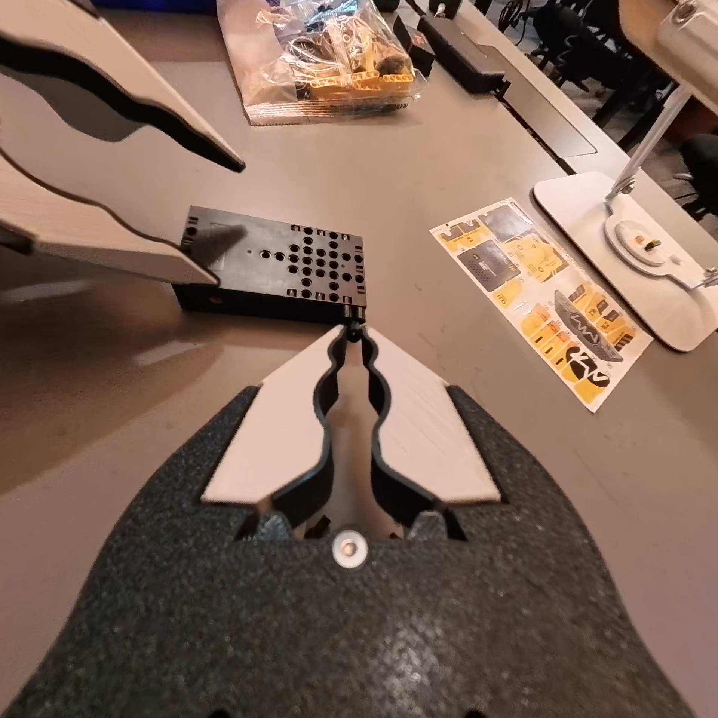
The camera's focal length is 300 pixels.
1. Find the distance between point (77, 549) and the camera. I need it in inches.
5
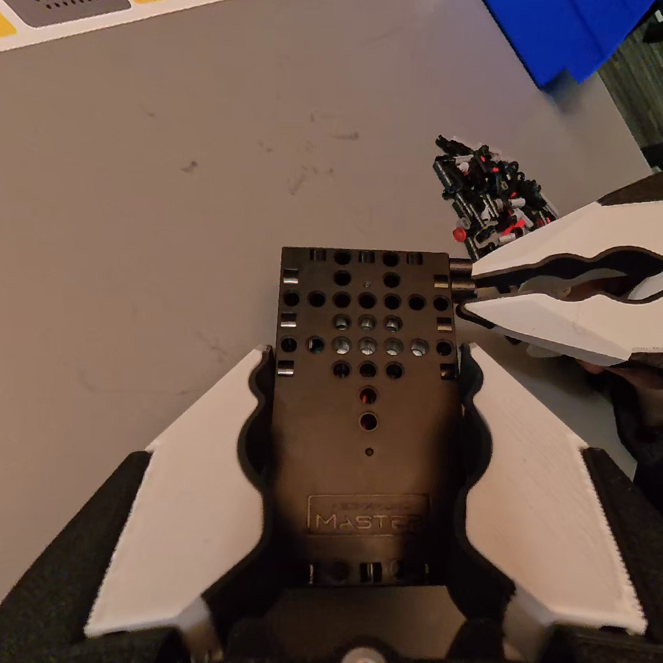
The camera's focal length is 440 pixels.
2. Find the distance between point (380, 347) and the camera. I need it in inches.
5
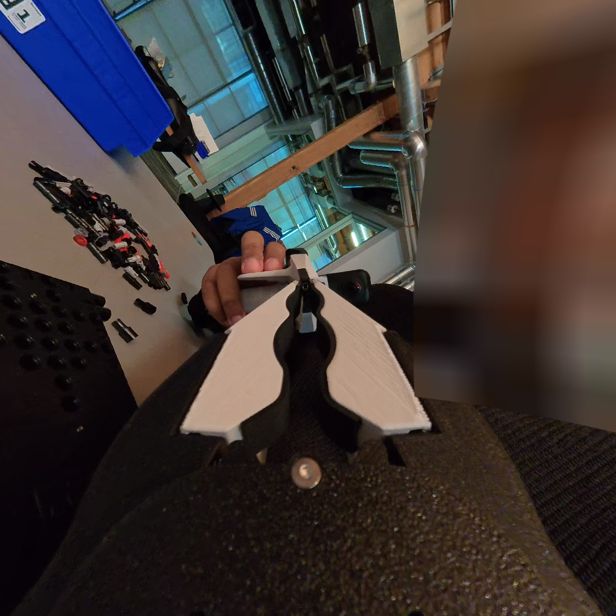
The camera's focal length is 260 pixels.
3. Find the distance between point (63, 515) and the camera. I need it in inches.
3
